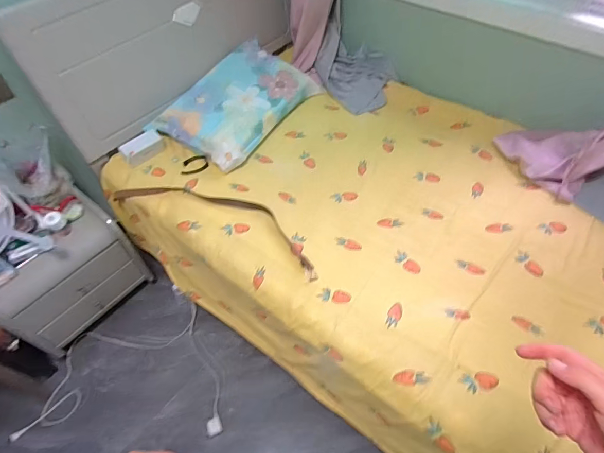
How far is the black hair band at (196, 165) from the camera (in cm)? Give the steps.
Opposite edges: (181, 170), (209, 165)
Actual size ≈ 10.4 cm
Size in pixels = √((209 − 181)² + (170 − 165)²) = 28 px
Focal length ≈ 360 px
Depth = focal length × actual size ÷ size in pixels = 360 × 10.4 ÷ 28 = 133.7 cm
